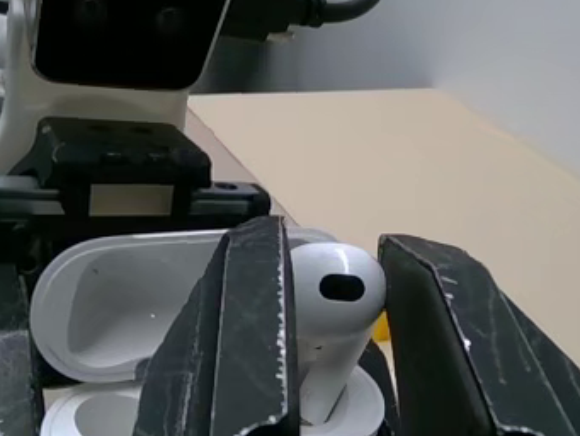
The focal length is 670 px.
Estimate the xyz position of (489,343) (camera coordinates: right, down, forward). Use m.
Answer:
(0.020, 0.013, 0.068)

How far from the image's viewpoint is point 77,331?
0.119m

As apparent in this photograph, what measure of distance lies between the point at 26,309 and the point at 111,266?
1.7 cm

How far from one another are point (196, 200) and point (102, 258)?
0.032 meters

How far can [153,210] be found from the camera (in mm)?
147

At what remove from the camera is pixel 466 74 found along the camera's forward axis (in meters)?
0.852

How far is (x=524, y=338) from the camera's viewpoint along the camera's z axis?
7.0cm

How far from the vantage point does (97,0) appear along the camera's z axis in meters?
0.136

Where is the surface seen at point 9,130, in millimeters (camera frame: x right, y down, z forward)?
(-67, -21, 159)

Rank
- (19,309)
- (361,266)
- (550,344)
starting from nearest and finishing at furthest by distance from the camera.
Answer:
(550,344) < (361,266) < (19,309)

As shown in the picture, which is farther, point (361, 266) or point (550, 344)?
point (361, 266)

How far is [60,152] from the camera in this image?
14.0cm

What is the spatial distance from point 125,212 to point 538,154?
0.724 m

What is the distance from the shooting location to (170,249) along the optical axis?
0.134 m

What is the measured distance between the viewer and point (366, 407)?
0.392ft

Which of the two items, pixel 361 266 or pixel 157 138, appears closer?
pixel 361 266

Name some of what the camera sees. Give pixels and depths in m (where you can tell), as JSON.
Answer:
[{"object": "open white case", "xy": [133, 363]}, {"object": "earbud", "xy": [327, 312], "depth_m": 0.097}]
